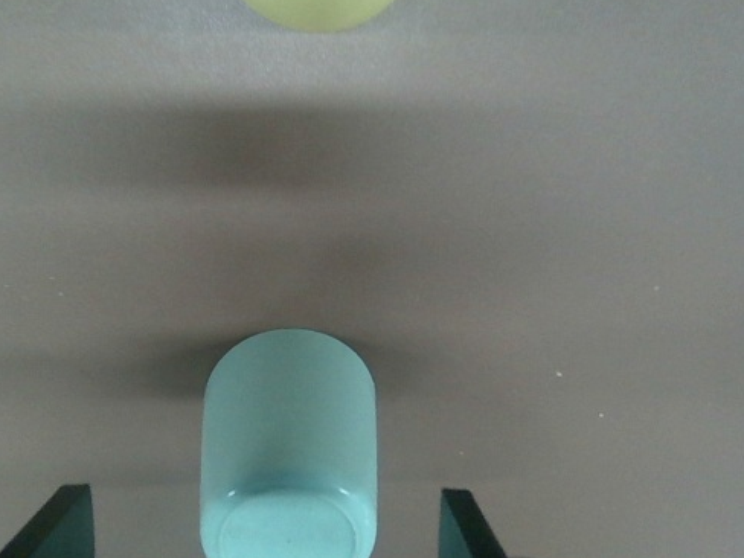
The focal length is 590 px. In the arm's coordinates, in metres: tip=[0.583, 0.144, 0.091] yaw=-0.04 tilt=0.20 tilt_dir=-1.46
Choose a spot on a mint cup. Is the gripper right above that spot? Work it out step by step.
Mint cup: pixel (288, 468)
Spot straight below the gripper: (273, 471)
Offset right in the picture ≈ 0.005 m
Offset up in the picture ≈ 0.001 m
Picture right, in the arm's axes = (cos(yaw), sin(yaw)) = (cos(-0.04), sin(-0.04)) = (0.999, -0.040)
Picture up, in the arm's axes = (-sin(yaw), cos(yaw)) = (0.040, 0.999)
Move = offset right * picture right + offset up * picture up = 0.005 * (0.999, -0.040) + 0.001 * (0.040, 0.999) = (0.005, 0.001) m
New position = tip + move = (0.583, 0.144) + (0.005, 0.001) = (0.588, 0.145) m
Length of the move = sqrt(0.005^2 + 0.001^2) = 0.005 m
Lined up (within 0.02 m)? 0.005 < 0.02, so yes
